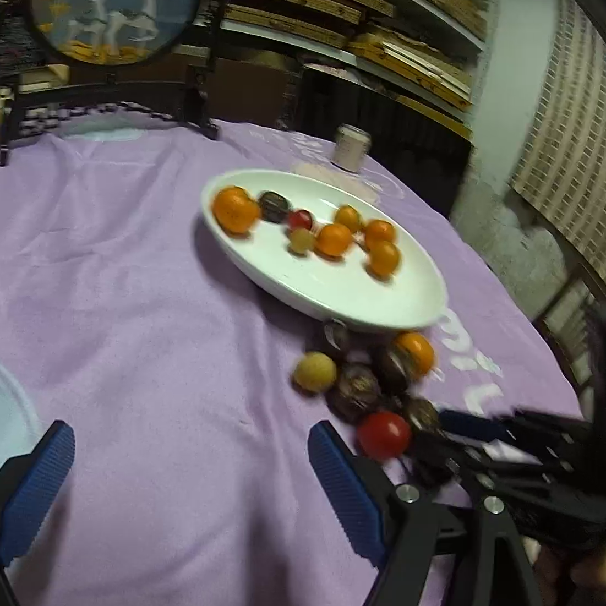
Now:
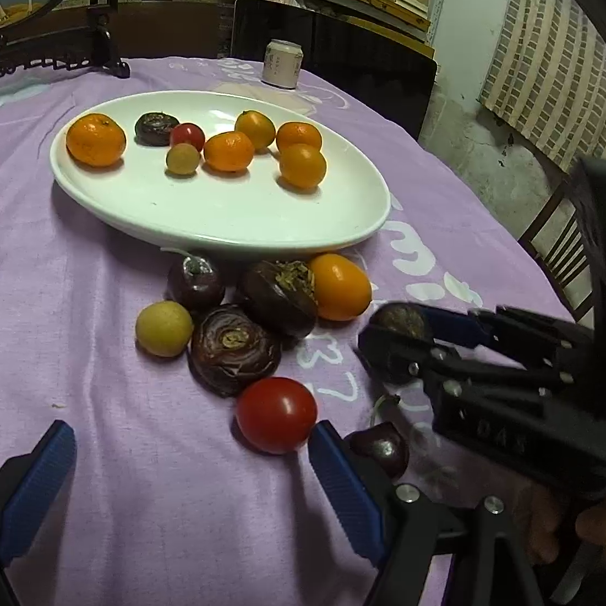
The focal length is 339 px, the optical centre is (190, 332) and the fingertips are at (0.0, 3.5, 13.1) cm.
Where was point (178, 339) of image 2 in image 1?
[330, 381]
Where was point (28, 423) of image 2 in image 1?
[221, 434]
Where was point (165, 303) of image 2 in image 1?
[318, 354]
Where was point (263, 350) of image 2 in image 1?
[379, 394]
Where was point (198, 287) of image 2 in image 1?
[338, 347]
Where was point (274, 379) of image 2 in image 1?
[384, 413]
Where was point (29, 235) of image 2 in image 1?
[185, 280]
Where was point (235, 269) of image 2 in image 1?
[357, 337]
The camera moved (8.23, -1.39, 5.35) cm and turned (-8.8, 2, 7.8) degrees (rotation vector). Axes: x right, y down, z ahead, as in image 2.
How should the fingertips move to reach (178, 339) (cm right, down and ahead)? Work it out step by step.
Same point in image 1: (330, 381)
Lens distortion: too large to triangulate
Depth by eye ≈ 14.2 cm
Right of the camera = (x − centre x) × depth ÷ focal length = (178 − 190) × 14.2 ÷ 339 = -0.5 cm
Down from the camera = (y − centre y) × depth ÷ focal length = (339 − 332) × 14.2 ÷ 339 = 0.3 cm
Offset = (right, down, depth) − fingertips = (-0.5, 0.3, 14.2) − (0.0, 3.5, 13.1) = (-0.5, -3.2, 1.1) cm
Would the fingertips close on that exact spot? no
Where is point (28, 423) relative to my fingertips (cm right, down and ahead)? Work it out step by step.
Same point in image 1: (221, 434)
Lens distortion: too large to triangulate
Depth by eye ≈ 12.6 cm
Right of the camera ≈ -6.7 cm
Down from the camera ≈ 3.8 cm
Offset = (right, down, depth) − fingertips = (-6.7, 3.8, 12.6) − (0.0, 3.5, 13.1) = (-6.7, 0.3, -0.5) cm
Would the fingertips close on that exact spot? no
